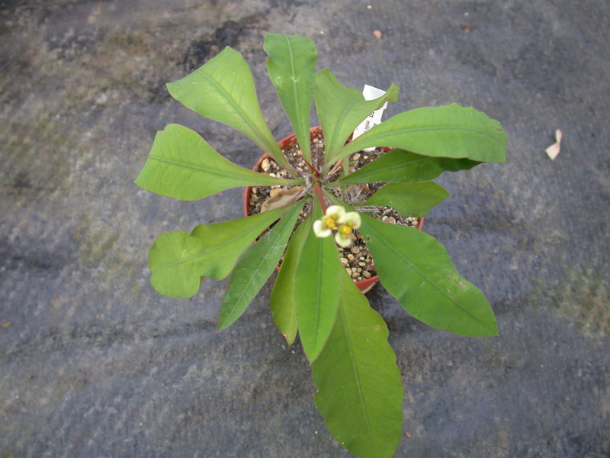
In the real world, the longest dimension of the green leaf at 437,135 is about 82 mm.
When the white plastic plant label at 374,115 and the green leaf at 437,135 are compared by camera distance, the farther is the white plastic plant label.
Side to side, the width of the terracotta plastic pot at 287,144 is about 101 mm.
